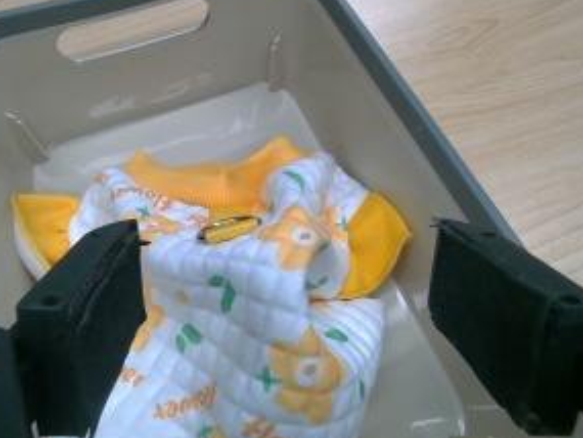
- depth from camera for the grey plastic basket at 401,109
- About 7.6 in
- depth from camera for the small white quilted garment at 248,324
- About 5.7 in
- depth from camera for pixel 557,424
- About 3.0 in
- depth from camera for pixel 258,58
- About 11.0 in
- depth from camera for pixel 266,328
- About 5.4 in
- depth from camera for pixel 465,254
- About 3.6 in
